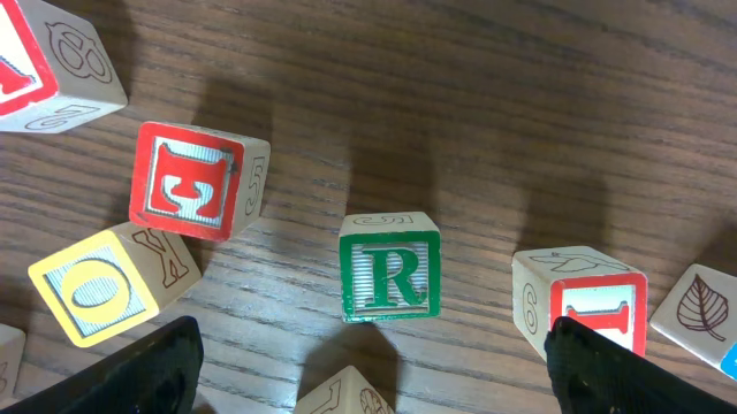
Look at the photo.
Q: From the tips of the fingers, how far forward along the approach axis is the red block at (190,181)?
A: About 0.027 m.
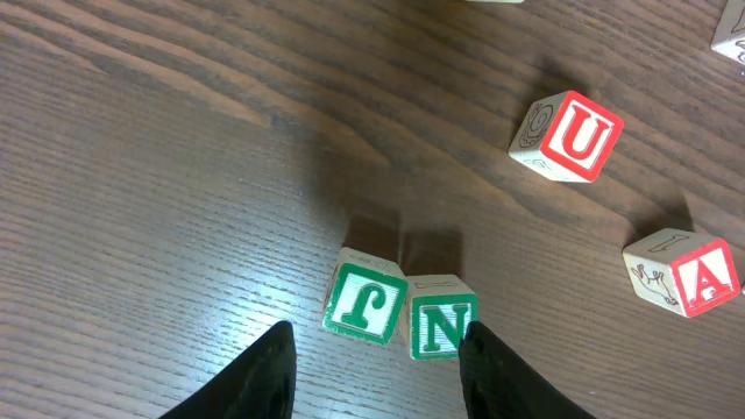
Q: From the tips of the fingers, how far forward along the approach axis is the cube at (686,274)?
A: About 0.072 m.
